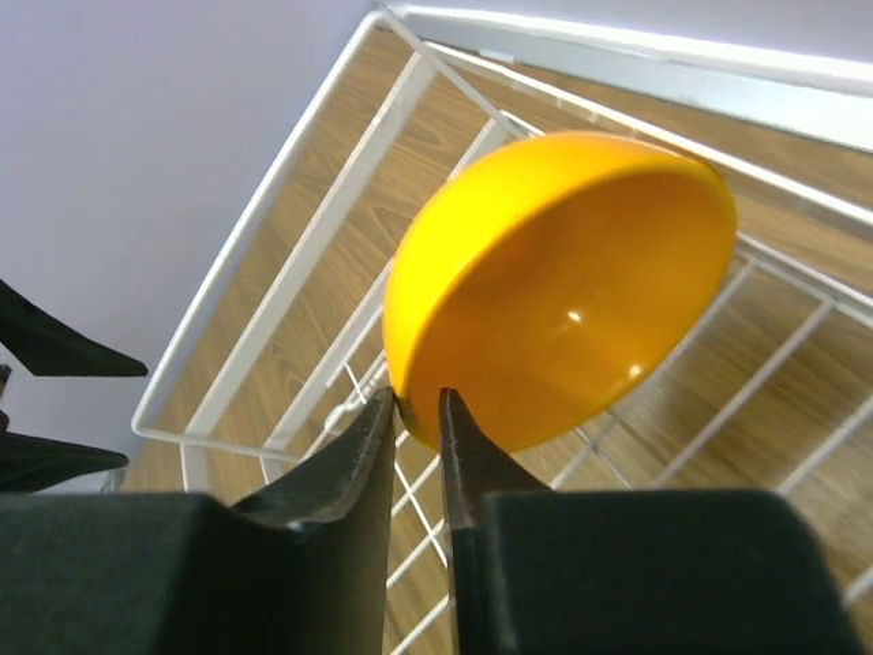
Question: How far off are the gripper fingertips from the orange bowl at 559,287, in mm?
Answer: 79

